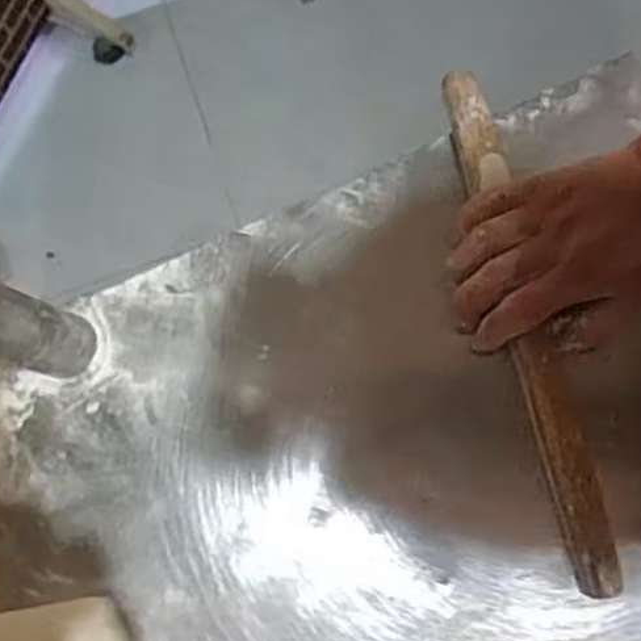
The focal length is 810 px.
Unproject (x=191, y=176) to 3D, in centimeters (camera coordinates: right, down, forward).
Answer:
(-21.4, -24.0, 135.9)

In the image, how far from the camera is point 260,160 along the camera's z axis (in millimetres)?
1397

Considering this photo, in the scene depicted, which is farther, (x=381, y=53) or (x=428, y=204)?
(x=381, y=53)

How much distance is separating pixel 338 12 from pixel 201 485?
115.6 cm

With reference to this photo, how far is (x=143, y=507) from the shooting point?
47.5 centimetres

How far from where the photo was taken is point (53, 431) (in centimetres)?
48.7

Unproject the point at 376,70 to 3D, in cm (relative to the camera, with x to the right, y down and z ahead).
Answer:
(10.1, -45.2, 145.2)

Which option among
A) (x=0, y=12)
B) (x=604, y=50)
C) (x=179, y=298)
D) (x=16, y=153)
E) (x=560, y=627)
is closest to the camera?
(x=560, y=627)

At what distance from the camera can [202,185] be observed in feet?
4.50

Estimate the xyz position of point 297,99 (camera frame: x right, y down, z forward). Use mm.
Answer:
(-39, -383, 1398)

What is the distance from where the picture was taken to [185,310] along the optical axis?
49.0 centimetres

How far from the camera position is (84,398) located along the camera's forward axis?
489mm

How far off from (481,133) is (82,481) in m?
0.31

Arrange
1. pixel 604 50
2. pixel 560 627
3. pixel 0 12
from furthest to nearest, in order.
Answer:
1. pixel 604 50
2. pixel 0 12
3. pixel 560 627

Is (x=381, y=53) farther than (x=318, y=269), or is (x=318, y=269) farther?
(x=381, y=53)

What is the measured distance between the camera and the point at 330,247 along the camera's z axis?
0.50 m

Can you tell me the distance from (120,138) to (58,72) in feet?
0.42

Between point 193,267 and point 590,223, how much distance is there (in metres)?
0.23

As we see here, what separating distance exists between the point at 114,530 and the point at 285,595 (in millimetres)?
105

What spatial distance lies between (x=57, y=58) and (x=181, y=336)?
90.8 centimetres

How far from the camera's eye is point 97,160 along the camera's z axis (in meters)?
1.30

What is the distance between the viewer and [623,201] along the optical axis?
43.0 centimetres

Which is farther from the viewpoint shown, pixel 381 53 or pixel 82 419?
pixel 381 53
